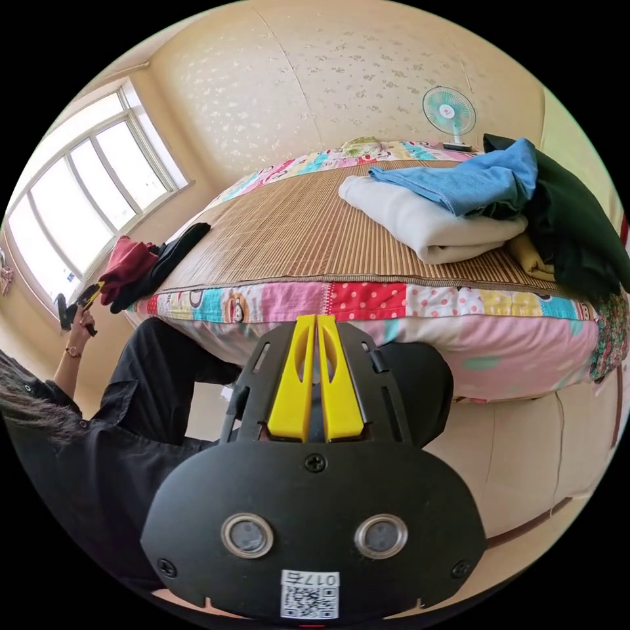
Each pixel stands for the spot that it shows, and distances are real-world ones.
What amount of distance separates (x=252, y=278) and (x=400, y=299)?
29.9 centimetres

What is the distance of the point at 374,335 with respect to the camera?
27.8cm

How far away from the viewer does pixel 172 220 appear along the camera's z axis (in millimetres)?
1462

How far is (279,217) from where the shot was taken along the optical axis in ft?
1.882

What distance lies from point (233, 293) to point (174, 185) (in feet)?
7.942

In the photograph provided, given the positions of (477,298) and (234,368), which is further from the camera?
(234,368)

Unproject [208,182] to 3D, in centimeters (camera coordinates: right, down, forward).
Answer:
(-135.9, -177.3, 170.0)

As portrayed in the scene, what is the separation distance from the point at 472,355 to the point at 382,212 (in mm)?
303

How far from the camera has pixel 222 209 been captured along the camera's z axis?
998 mm

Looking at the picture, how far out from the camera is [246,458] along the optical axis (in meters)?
0.044

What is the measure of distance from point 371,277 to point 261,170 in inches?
86.02

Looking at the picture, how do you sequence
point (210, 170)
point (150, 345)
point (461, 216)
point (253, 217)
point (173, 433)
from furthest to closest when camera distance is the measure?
point (210, 170)
point (253, 217)
point (150, 345)
point (173, 433)
point (461, 216)

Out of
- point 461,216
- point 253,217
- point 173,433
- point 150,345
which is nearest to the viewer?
point 461,216

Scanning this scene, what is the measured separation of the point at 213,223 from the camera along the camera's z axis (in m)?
0.859

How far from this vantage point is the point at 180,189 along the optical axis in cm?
144.1

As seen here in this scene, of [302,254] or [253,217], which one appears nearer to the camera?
[302,254]

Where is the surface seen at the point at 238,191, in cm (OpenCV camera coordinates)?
(-63.1, -106.7, 121.6)

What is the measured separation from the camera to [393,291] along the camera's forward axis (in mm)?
269

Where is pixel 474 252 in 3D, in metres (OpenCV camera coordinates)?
(0.276, -0.120, 0.232)

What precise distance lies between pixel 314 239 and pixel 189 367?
0.583 metres

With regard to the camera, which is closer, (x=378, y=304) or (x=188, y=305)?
(x=378, y=304)

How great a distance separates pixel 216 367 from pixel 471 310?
858mm

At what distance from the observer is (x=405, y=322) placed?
0.254 metres
